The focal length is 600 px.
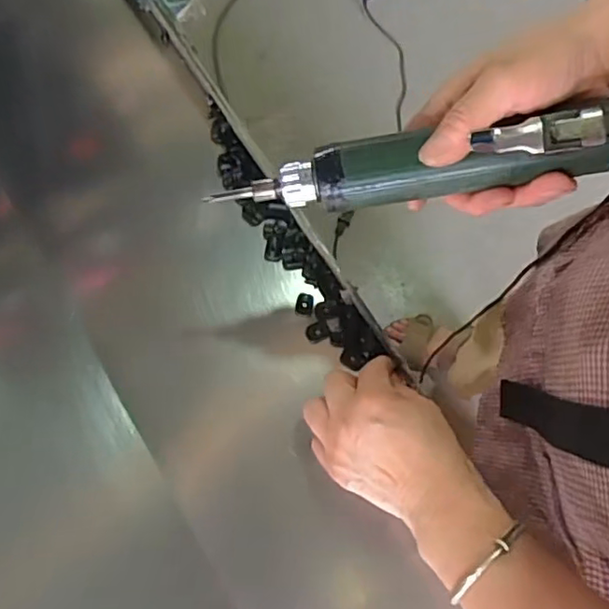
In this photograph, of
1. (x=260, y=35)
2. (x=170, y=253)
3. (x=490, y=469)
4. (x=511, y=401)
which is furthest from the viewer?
(x=260, y=35)

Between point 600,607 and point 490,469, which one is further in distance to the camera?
point 490,469

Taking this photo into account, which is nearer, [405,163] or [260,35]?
[405,163]

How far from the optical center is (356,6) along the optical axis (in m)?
1.407

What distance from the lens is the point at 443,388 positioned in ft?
3.955

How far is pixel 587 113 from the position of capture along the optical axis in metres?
0.314

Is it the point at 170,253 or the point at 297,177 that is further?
the point at 170,253

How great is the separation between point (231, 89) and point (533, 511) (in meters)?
1.238

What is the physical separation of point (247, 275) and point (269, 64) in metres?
0.553

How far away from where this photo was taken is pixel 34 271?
102.7 centimetres

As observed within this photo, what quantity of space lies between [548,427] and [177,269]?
89.7 centimetres

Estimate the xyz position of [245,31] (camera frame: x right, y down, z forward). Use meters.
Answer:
(-0.139, -0.642, 1.414)

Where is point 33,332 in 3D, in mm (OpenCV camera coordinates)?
(-483, 49, 1071)

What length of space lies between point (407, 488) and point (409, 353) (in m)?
0.850

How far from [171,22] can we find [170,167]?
55.3cm

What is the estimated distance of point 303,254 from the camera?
0.497m

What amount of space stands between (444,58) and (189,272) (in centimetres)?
80.4

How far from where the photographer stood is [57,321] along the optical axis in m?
1.084

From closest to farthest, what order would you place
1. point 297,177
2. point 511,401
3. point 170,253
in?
point 297,177
point 511,401
point 170,253

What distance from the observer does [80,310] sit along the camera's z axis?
1101mm

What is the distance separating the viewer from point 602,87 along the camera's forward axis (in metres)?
0.335

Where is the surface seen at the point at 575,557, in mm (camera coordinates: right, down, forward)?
(179, 167, 397)

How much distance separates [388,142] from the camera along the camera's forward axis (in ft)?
1.140
